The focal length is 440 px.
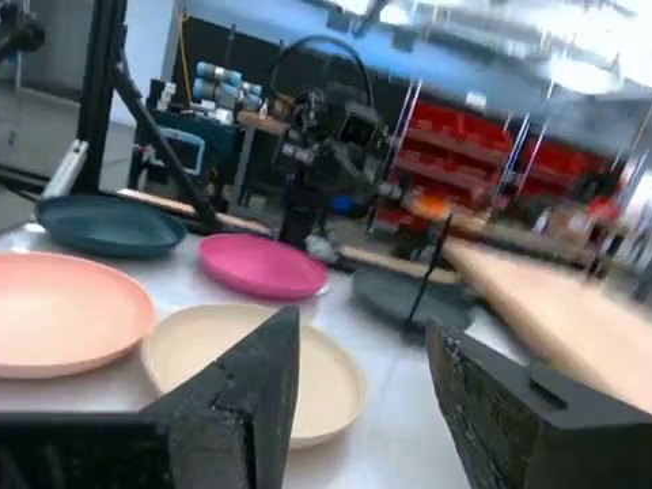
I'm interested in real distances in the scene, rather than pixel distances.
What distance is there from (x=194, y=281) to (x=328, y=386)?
0.229 meters

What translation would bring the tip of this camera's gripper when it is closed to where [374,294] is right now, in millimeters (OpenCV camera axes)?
(64, 55, 553)

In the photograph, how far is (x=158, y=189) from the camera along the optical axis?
263.3 centimetres

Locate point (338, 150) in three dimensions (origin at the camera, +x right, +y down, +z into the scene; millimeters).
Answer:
(15, -111, 520)

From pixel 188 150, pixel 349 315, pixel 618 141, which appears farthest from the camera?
pixel 618 141

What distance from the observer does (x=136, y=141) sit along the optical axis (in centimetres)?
253.0

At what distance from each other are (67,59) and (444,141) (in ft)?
11.778

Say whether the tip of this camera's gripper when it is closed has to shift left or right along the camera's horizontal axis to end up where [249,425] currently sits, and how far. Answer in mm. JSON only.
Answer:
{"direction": "left", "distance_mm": 18}

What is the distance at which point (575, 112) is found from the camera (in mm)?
4223

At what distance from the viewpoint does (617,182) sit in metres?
4.033

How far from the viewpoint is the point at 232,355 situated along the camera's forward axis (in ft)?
0.257

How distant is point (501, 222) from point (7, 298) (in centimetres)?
340.7

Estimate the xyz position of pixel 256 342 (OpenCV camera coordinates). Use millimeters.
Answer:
(-13, 19, 84)

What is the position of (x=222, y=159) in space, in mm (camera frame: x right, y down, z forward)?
(-627, -511, 2642)

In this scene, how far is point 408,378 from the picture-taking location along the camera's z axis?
0.483 metres

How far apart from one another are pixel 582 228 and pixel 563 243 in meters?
0.204

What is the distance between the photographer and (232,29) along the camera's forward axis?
3875 mm

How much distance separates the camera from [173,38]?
12.513 ft

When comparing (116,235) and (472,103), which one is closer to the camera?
(116,235)

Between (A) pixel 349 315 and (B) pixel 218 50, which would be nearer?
(A) pixel 349 315

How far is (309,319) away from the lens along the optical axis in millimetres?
543

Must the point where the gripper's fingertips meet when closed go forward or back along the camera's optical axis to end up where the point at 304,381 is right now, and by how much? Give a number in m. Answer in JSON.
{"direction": "forward", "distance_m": 0.303}

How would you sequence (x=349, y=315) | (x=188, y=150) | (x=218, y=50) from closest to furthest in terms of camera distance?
1. (x=349, y=315)
2. (x=188, y=150)
3. (x=218, y=50)

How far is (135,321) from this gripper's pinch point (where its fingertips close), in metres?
0.350

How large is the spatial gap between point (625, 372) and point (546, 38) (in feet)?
15.067

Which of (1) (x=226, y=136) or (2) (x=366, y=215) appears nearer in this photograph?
(1) (x=226, y=136)

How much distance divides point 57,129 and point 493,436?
527.0 cm
